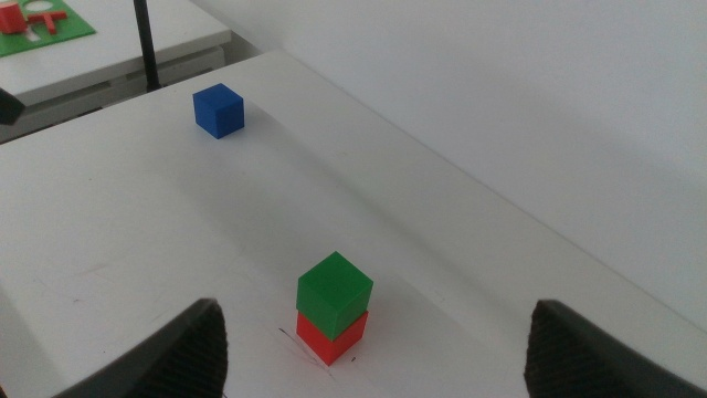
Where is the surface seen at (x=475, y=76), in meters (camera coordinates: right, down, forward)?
(0.172, -0.166, 0.667)

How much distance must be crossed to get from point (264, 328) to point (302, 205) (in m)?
0.192

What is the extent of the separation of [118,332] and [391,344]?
0.912ft

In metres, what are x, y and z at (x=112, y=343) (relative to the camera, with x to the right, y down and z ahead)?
(-0.230, 0.139, 0.493)

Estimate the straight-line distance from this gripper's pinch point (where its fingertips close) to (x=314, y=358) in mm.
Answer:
411

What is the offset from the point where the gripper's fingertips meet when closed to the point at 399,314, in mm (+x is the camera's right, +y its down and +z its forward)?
(52, 95, 441)

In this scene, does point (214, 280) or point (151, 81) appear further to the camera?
point (151, 81)

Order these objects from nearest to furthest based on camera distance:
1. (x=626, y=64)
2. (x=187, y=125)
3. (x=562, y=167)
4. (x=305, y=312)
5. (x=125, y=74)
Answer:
(x=305, y=312) → (x=626, y=64) → (x=562, y=167) → (x=187, y=125) → (x=125, y=74)

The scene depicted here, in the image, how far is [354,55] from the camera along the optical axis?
2.654 ft

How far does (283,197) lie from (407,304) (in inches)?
8.68

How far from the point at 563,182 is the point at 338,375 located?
0.380m

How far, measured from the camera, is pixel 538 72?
603 millimetres

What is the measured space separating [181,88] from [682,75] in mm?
680

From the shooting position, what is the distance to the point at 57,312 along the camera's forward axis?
509 mm

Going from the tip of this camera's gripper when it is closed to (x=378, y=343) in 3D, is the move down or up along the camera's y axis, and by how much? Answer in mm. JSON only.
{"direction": "down", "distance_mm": 119}

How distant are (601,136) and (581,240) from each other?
15.4 centimetres

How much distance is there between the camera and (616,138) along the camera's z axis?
1.879 feet

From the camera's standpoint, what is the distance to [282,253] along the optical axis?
0.601m

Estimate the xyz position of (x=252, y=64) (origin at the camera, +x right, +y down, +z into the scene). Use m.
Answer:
(-0.167, -0.242, 0.888)

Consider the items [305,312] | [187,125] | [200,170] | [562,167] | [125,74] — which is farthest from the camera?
[125,74]

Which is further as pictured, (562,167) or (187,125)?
(187,125)

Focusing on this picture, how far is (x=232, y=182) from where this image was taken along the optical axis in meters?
0.676

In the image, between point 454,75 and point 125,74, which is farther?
point 125,74

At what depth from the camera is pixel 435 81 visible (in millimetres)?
717

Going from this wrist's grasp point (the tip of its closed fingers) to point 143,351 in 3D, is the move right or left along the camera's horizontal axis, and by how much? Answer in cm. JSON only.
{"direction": "left", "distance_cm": 4.3}

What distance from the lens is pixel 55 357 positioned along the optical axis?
1.558 feet

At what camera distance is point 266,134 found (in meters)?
0.758
